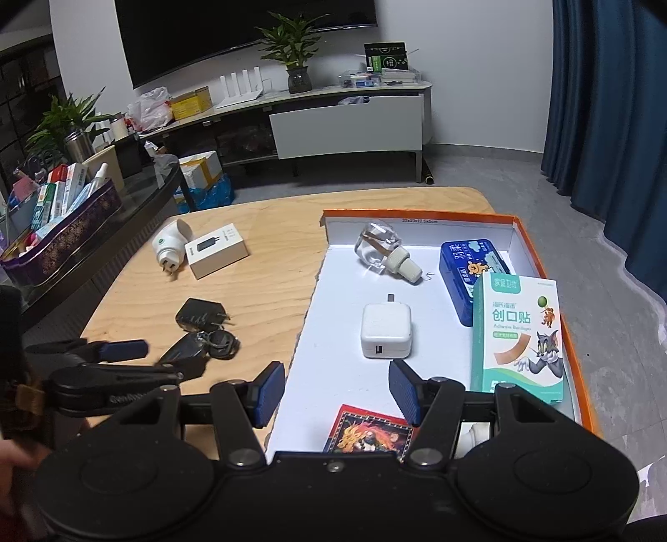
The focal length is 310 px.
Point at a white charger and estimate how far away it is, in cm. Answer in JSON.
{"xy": [386, 332], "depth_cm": 24.5}
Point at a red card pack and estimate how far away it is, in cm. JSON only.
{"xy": [369, 430], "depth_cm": 19.4}
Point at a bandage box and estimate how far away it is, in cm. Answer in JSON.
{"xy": [519, 338], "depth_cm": 19.8}
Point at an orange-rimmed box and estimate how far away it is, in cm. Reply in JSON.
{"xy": [534, 259], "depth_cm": 26.1}
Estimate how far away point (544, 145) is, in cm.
134.2
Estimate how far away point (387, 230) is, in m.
0.317
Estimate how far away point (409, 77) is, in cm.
111.2
